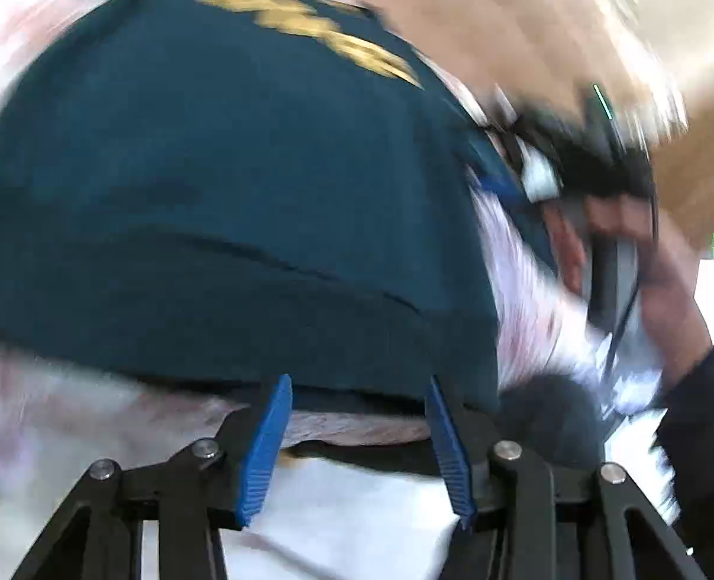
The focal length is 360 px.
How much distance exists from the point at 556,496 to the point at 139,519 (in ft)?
0.30

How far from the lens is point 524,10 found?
1.739 feet

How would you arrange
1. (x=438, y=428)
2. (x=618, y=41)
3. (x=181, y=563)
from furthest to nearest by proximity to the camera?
(x=618, y=41)
(x=438, y=428)
(x=181, y=563)

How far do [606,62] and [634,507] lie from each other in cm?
106.0

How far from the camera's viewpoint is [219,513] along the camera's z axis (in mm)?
58

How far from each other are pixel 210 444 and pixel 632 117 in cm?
132.2

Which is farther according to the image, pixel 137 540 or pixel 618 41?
pixel 618 41

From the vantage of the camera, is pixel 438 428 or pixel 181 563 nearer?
pixel 181 563

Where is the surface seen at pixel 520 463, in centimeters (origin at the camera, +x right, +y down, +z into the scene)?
(3.6, 3.8, 6.8)

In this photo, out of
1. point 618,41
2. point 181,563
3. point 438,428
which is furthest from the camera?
point 618,41

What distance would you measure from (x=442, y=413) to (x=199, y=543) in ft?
0.22

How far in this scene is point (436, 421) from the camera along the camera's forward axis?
3.82 inches

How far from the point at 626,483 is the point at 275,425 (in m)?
0.09

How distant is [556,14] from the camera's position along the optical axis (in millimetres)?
533

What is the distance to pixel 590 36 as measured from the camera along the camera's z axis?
1.894ft

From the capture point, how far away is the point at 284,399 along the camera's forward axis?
10.6 centimetres

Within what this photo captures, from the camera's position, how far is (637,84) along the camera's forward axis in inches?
27.71

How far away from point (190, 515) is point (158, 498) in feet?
0.04

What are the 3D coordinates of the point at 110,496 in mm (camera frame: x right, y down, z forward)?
(-51, 43, 53)

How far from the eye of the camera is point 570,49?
0.61 m

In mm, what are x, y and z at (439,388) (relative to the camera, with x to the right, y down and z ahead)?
(24, 29, 102)

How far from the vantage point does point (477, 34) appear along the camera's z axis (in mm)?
587

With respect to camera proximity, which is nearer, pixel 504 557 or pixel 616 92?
pixel 504 557
